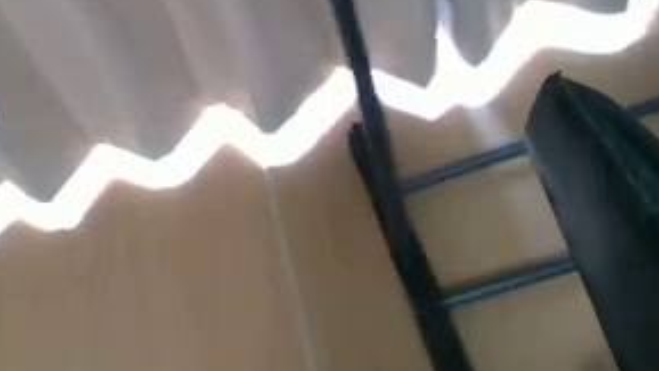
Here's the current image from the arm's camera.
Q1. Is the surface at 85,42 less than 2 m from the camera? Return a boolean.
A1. true

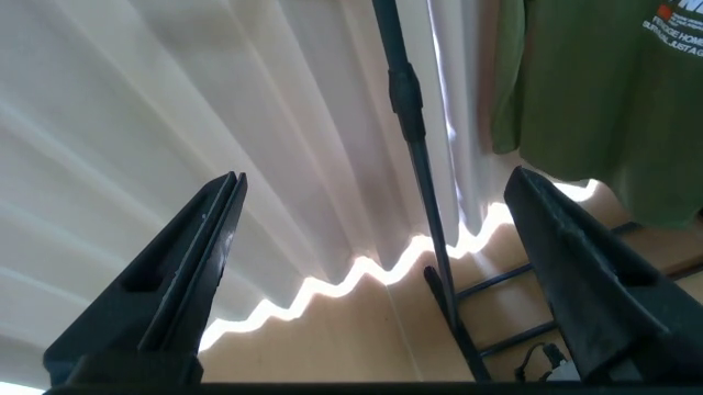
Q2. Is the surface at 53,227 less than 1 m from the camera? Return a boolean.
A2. true

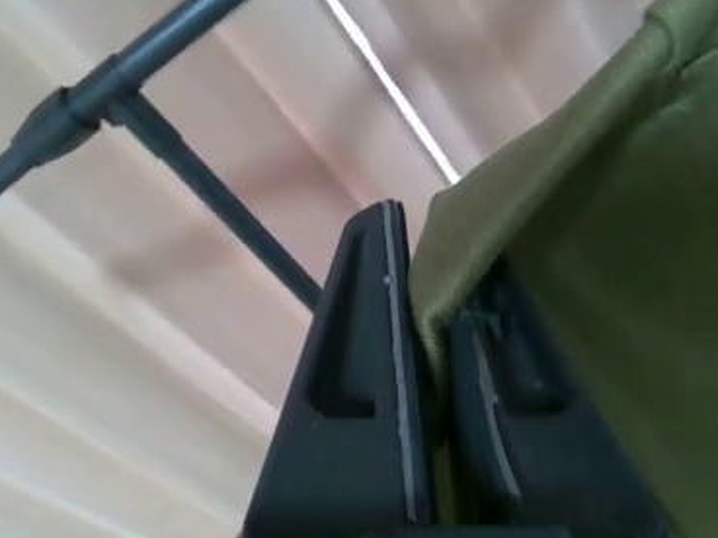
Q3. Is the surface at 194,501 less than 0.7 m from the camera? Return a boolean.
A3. false

